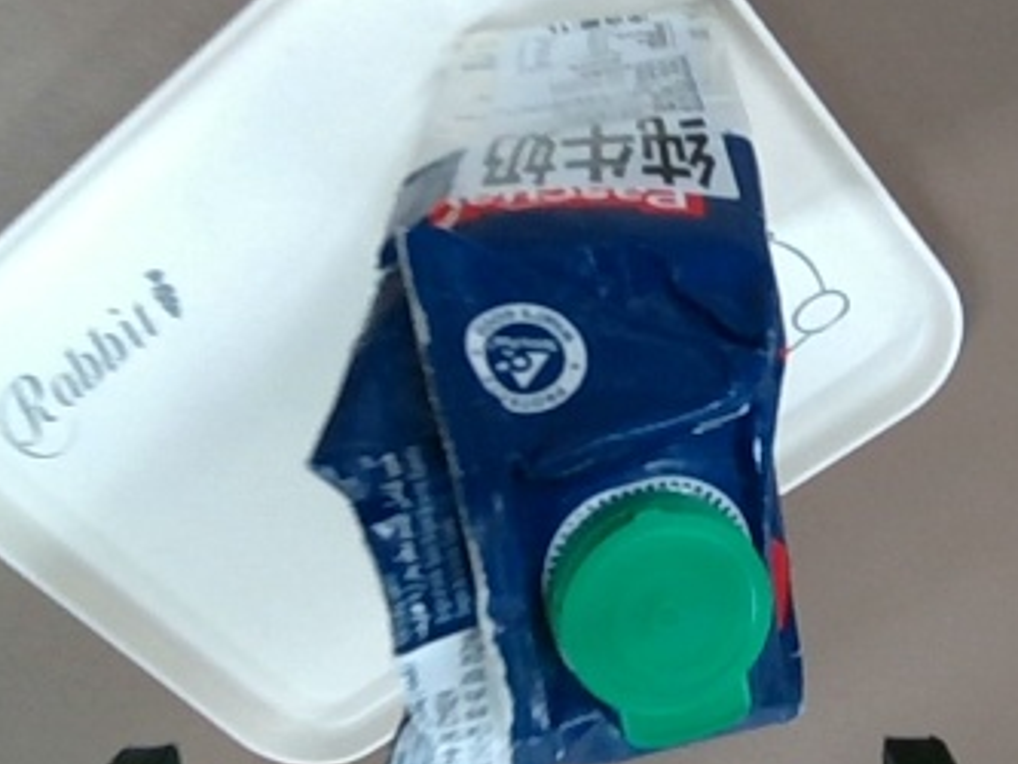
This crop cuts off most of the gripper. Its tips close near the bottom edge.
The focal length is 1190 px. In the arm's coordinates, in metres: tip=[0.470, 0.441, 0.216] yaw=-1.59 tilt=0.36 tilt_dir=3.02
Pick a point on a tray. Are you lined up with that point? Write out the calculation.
Tray: at (178, 450)
Where the gripper would land: (537, 736)
Offset right in the picture ≈ -0.137 m
Offset up in the picture ≈ -0.083 m (as if seen from straight overhead; perspective puts the point's pixel above the landing spot)
Picture right, in the arm's axes = (cos(yaw), sin(yaw)) = (cos(-1.59), sin(-1.59)) = (-0.019, -1.000)
Picture up, in the arm's axes = (-sin(yaw), cos(yaw)) = (1.000, -0.019)
Move = offset right × picture right + offset up × picture up = -0.137 × (-0.019, -1.000) + (-0.083) × (1.000, -0.019) = (-0.080, 0.139) m
Target = tip + move = (0.470, 0.441) + (-0.080, 0.139) = (0.390, 0.580) m
Distance to move = √((-0.080)² + 0.139²) = 0.160 m
Lined up (within 0.02 m)? 0.160 ≥ 0.02, so no
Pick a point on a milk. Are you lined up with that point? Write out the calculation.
Milk: at (591, 417)
Where the gripper would land: (537, 736)
Offset right in the picture ≈ 0.008 m
Offset up in the picture ≈ 0.044 m
Picture right, in the arm's axes = (cos(yaw), sin(yaw)) = (cos(-1.59), sin(-1.59)) = (-0.019, -1.000)
Picture up, in the arm's axes = (-sin(yaw), cos(yaw)) = (1.000, -0.019)
Move = offset right × picture right + offset up × picture up = 0.008 × (-0.019, -1.000) + 0.044 × (1.000, -0.019) = (0.044, -0.009) m
Target = tip + move = (0.470, 0.441) + (0.044, -0.009) = (0.514, 0.432) m
Distance to move = √(0.044² + (-0.009)²) = 0.045 m
Lined up (within 0.02 m)? 0.045 ≥ 0.02, so no
